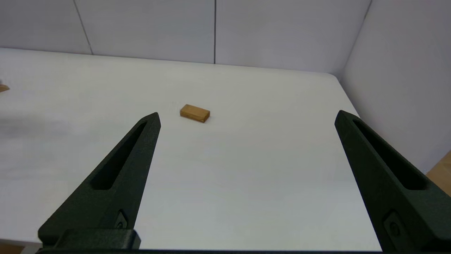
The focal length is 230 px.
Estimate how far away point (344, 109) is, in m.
0.53
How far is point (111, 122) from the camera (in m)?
0.46
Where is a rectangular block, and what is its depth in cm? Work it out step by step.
Location: (194, 113)
Edge pixels: (181, 109), (208, 117)
Apparent size = √((208 − 181)² + (117 − 109)²) = 28 px
Real size ≈ 6.1 cm
Depth = focal length × real size / apparent size = 230 × 6.1 / 28 = 50.1 cm
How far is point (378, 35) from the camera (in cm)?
51.4
